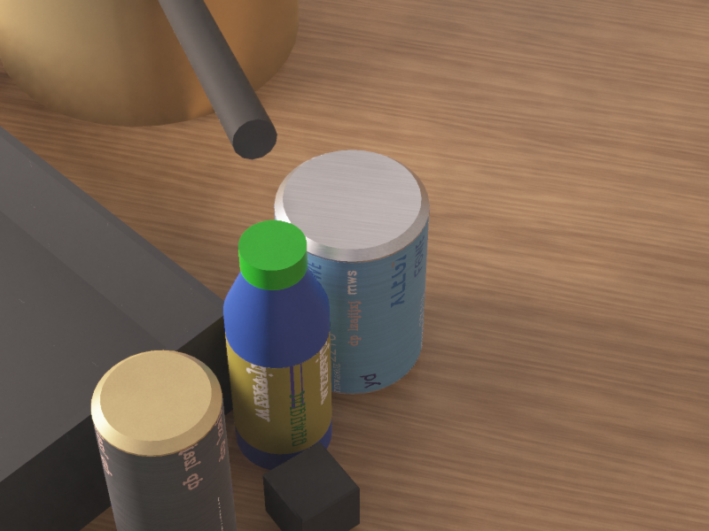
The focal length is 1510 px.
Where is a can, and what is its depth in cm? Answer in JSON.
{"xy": [364, 260], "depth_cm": 69.6}
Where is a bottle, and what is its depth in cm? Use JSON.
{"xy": [277, 347], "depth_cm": 67.3}
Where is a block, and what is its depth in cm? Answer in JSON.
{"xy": [312, 493], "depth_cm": 69.9}
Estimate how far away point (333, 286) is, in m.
0.711
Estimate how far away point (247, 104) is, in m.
0.713
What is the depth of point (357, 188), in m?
0.722
